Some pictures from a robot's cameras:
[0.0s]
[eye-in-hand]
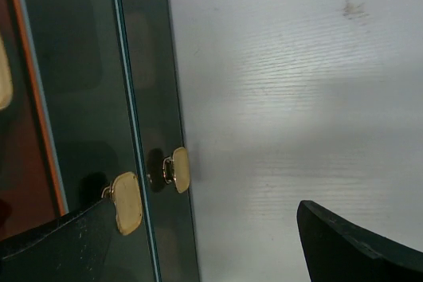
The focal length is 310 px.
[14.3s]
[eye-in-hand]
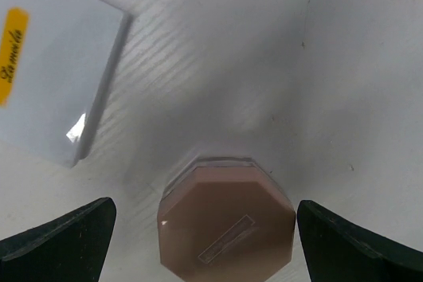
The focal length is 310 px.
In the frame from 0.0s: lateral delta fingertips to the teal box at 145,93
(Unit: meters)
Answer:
About 0.050 meters left.
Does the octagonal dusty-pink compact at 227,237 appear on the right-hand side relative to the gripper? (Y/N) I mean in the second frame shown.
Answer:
Y
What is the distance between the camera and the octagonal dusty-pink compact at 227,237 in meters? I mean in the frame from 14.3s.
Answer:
Approximately 0.142 meters.
